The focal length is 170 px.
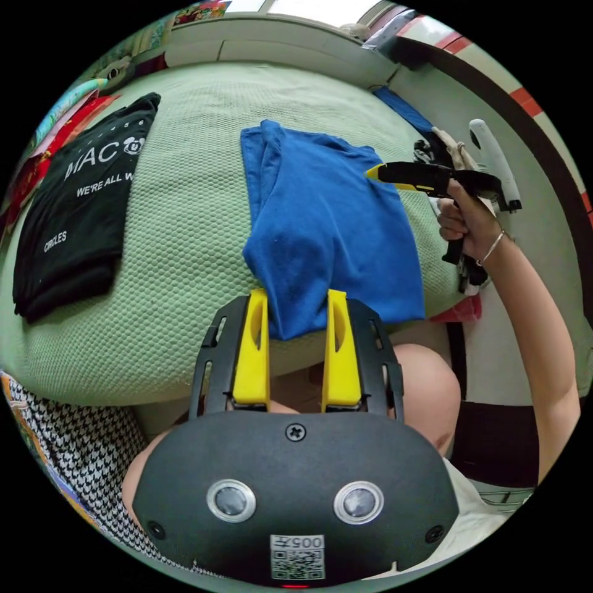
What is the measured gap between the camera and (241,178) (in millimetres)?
199

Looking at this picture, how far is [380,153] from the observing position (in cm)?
31.1

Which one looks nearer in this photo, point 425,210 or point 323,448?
point 323,448

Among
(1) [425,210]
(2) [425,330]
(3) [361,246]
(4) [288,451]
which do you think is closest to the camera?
(4) [288,451]

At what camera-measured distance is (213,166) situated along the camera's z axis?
18.5cm

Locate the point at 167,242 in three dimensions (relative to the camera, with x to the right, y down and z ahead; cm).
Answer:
(-15.5, -6.8, 16.1)

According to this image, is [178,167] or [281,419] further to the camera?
[178,167]

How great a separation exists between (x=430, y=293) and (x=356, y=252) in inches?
8.35

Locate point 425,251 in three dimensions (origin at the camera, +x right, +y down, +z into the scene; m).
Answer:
(0.251, -0.098, 0.285)

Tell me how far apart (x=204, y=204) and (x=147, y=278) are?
0.113 metres

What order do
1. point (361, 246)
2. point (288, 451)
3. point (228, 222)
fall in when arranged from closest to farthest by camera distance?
point (288, 451)
point (228, 222)
point (361, 246)

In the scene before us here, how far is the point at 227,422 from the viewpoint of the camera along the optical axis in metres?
0.047

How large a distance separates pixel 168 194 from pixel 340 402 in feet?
0.911

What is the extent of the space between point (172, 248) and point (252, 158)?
0.177 meters

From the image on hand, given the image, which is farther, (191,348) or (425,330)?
(425,330)

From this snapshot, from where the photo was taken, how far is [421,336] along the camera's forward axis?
1.001 metres

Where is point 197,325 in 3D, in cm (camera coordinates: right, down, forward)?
(-11.0, 2.7, 16.8)

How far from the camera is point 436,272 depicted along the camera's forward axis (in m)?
0.293

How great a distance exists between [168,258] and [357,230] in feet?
0.810

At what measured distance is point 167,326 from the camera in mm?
159

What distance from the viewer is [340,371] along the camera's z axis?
0.074m

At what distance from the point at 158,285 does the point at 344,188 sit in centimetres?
28.6

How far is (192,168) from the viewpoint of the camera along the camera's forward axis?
0.569 ft
